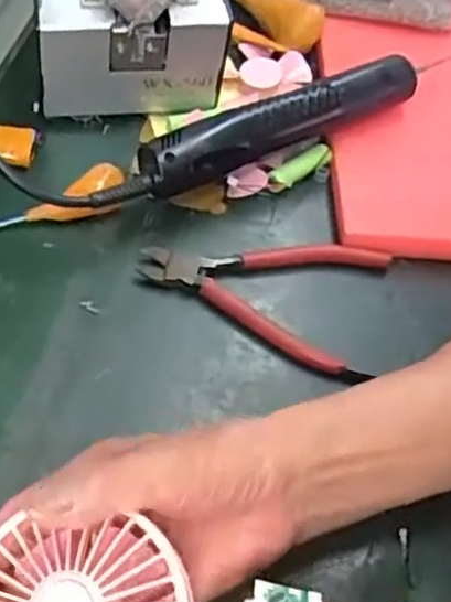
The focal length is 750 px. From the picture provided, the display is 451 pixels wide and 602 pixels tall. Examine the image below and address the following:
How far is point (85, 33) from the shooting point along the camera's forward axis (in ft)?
1.503

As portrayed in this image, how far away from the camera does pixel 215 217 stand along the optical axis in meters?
0.493

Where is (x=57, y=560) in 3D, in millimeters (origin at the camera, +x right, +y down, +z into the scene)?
(-65, 100, 288)

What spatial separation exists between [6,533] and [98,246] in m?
0.209

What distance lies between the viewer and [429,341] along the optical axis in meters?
0.454

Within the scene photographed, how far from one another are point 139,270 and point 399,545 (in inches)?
8.04

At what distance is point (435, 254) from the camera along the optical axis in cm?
48.8

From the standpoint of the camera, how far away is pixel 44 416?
39.0cm

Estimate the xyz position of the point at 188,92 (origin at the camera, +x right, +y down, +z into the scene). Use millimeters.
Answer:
(-27, -146, 517)

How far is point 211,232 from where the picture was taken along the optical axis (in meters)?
0.485

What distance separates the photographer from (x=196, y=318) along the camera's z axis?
448 millimetres

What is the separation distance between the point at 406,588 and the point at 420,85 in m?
0.327

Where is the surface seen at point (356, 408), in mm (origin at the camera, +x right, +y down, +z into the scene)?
(56, 47, 353)

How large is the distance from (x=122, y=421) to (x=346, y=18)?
366 mm

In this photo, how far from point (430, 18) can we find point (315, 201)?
0.185m

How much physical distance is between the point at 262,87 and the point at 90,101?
12.6cm

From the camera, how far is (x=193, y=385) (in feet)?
1.376

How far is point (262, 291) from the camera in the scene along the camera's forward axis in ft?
1.513
